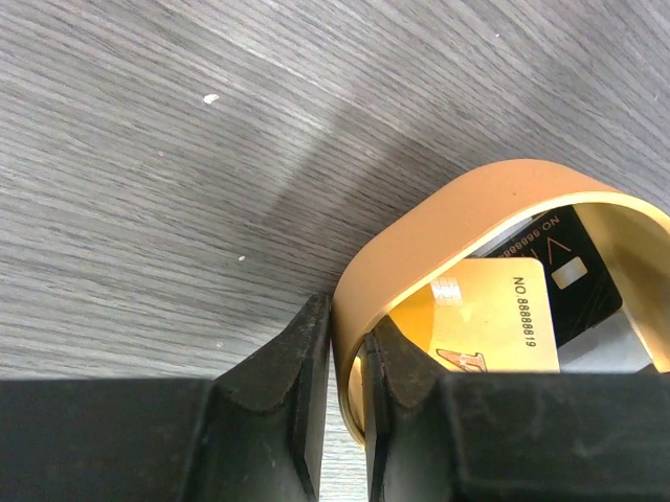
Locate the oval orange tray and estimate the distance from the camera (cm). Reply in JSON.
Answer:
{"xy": [451, 204], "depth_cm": 12.2}

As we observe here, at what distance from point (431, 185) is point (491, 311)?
45 millimetres

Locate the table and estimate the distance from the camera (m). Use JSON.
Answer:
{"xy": [116, 157], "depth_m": 0.113}

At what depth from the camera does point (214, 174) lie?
0.402 ft

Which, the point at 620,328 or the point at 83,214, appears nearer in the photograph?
the point at 83,214

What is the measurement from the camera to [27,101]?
4.01 inches

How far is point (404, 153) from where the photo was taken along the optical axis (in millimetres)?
141

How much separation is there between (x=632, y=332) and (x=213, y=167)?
0.480ft

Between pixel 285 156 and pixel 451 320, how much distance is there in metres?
0.070

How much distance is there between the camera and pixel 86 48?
0.334ft

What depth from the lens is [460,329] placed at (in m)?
0.136

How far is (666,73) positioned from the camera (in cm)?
16.9

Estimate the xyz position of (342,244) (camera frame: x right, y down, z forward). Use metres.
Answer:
(0.003, -0.002, 0.146)

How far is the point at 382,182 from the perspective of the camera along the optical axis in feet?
0.467

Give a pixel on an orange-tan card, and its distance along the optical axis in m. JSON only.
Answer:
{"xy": [492, 314], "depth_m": 0.138}

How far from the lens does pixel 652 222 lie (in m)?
0.117

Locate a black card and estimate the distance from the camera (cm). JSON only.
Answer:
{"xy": [582, 277], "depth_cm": 14.9}

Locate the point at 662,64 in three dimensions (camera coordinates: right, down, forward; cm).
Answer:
(12.4, -7.1, 16.6)

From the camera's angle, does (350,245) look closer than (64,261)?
No

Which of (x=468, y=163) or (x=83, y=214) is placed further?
(x=468, y=163)

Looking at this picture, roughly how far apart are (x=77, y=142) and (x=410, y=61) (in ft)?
0.296
